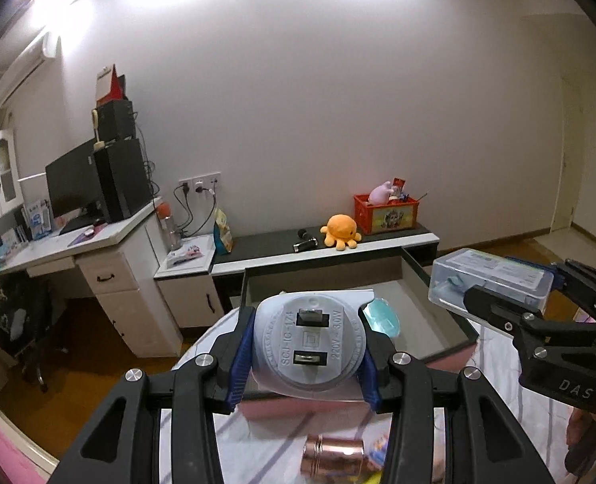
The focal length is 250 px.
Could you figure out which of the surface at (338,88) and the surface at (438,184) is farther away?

The surface at (438,184), I'd say.

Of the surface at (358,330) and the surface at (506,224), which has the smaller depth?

It looks like the surface at (358,330) is nearer.

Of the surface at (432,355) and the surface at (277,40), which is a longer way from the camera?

The surface at (277,40) lies farther out.

